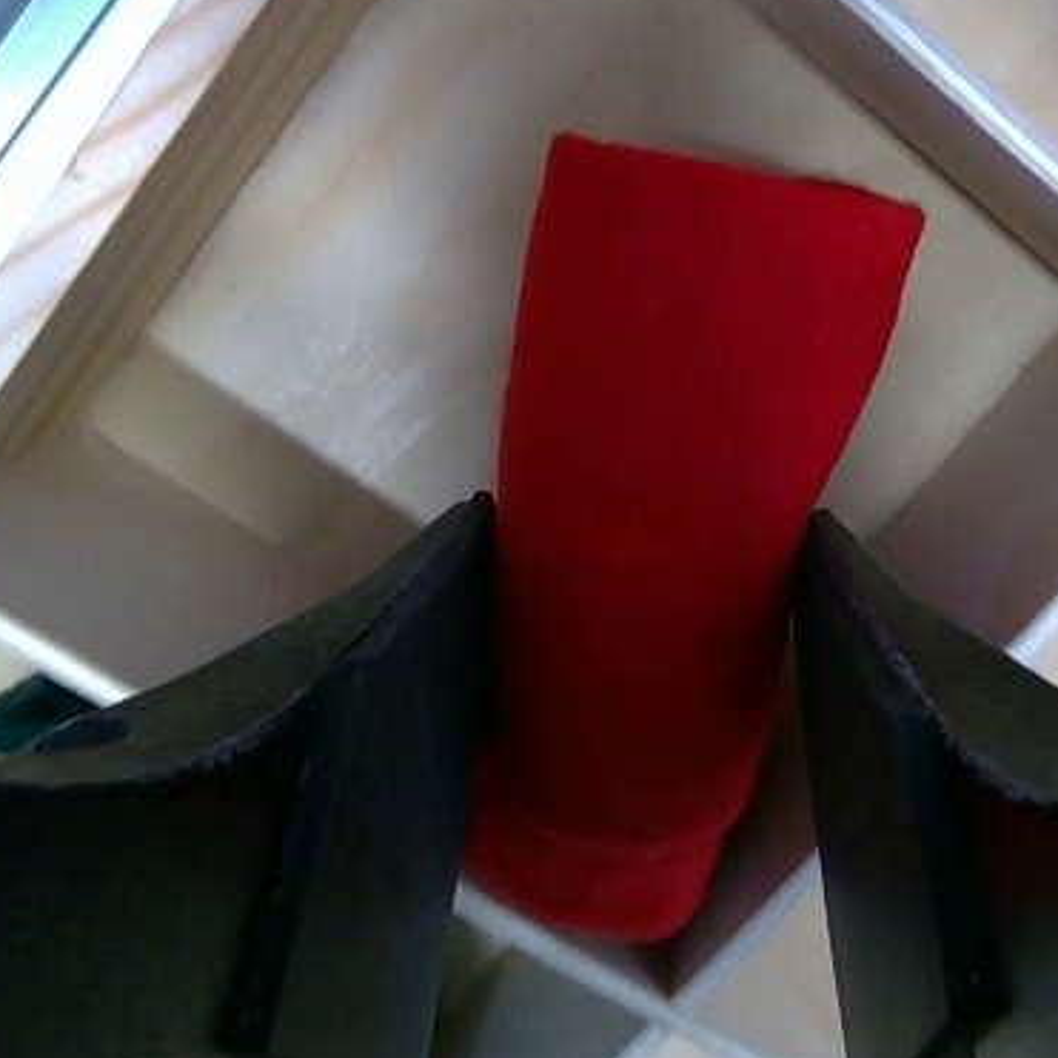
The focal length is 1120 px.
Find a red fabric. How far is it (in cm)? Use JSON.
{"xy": [708, 303], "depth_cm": 12.5}
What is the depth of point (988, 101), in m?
0.113
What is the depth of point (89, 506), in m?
0.145
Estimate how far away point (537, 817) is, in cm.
13.7
